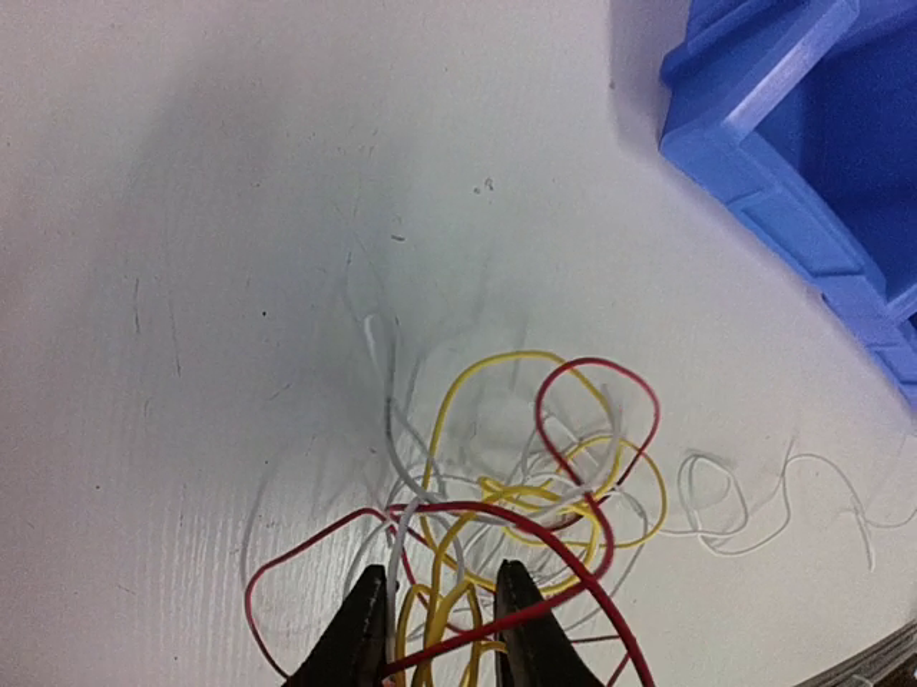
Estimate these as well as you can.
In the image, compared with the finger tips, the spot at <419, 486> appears higher.
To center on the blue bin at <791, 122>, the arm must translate right.
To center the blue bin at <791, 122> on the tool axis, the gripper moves 21.3 centimetres to the right and 10.9 centimetres up.
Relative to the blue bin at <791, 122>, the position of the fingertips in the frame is lower.
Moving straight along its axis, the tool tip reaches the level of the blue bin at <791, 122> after 20.1 centimetres.
